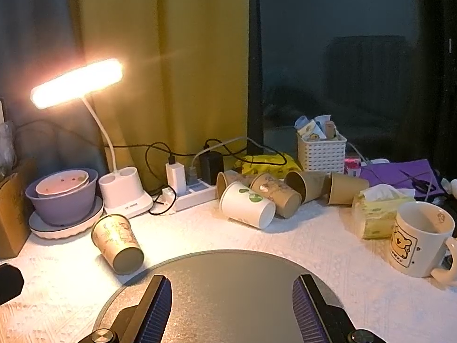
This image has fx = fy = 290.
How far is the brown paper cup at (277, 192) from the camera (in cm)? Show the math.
Actual size ≈ 9.7 cm
Endpoints: (260, 175), (295, 211)
Size in pixels = √((295 − 260)² + (211 − 175)²) = 50 px
Distance = focal length × actual size ÷ size in pixels = 290 × 9.7 ÷ 50 = 56.3 cm
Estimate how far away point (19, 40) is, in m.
0.42
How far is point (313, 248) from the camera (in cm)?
45.5
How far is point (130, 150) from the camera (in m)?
0.59
